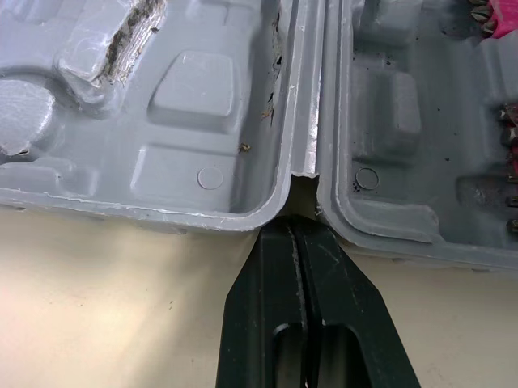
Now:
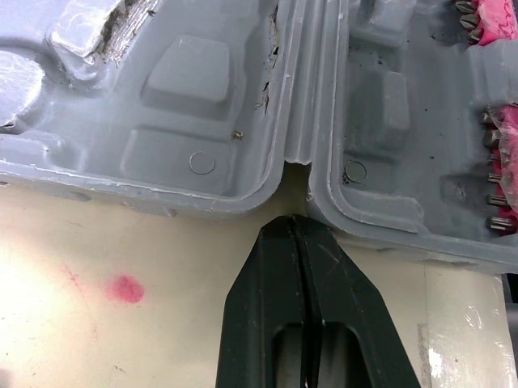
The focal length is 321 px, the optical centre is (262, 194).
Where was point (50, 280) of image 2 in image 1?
hidden
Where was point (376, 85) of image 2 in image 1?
moved
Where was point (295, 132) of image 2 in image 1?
moved
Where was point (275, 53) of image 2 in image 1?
moved
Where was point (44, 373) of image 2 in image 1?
out of view
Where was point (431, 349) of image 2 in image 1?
out of view
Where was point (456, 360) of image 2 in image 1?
out of view
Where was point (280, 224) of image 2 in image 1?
on the gripper
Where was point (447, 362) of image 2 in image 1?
out of view
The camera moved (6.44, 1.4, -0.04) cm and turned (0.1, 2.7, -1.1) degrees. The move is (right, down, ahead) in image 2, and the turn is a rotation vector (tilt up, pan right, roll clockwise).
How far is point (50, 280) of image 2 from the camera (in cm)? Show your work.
In image 1: hidden, so can't triangulate
Depth by eye ≈ 8.6 cm
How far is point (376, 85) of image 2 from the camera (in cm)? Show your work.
In image 1: it moved, so can't triangulate
Depth by eye ≈ 11.0 cm
